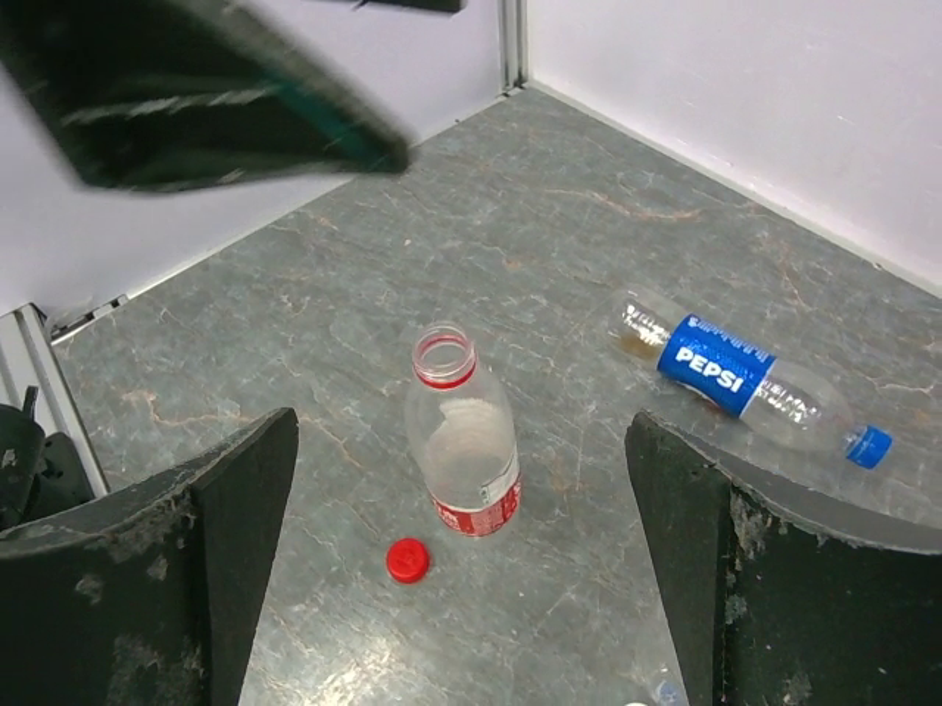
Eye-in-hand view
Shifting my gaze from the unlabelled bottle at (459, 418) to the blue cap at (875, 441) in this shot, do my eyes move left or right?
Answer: Right.
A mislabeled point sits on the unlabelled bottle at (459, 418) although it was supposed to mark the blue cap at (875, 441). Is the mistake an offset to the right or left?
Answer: Left.
